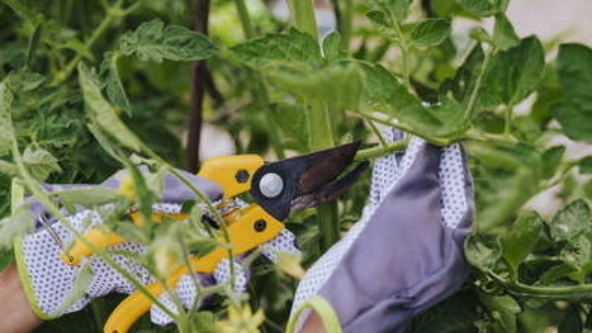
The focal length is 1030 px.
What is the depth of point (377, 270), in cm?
62.3
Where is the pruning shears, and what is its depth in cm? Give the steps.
Position in the image: (247, 220)
Edge pixels: (106, 323), (359, 145)
Span in the image = √((359 - 106)² + (323 - 145)²) = 309 px
Real span ≈ 20.5 cm
Distance = focal length × real span / span in the image = 1030 × 20.5 / 309 = 68.3 cm
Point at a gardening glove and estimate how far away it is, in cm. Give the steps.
Position in the image: (104, 279)
Edge pixels: (17, 264), (291, 234)
Span in the image = √((291 - 17)² + (264 - 234)²) = 276 px
Real span ≈ 18.6 cm
Distance = focal length × real span / span in the image = 1030 × 18.6 / 276 = 69.4 cm
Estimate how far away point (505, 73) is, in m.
0.57
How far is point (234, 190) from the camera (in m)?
0.69
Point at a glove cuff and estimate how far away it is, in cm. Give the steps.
Position in the image: (20, 253)
Edge pixels: (14, 180), (41, 318)
Span in the image = √((41 - 14)² + (318 - 180)²) = 141 px
Real span ≈ 9.0 cm
Distance = focal length × real span / span in the image = 1030 × 9.0 / 141 = 65.7 cm
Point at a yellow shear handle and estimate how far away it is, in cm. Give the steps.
Position in the image: (208, 262)
Edge pixels: (104, 330), (273, 217)
Span in the image = √((273 - 104)² + (330 - 217)²) = 203 px
Real span ≈ 13.6 cm
Distance = focal length × real span / span in the image = 1030 × 13.6 / 203 = 69.0 cm
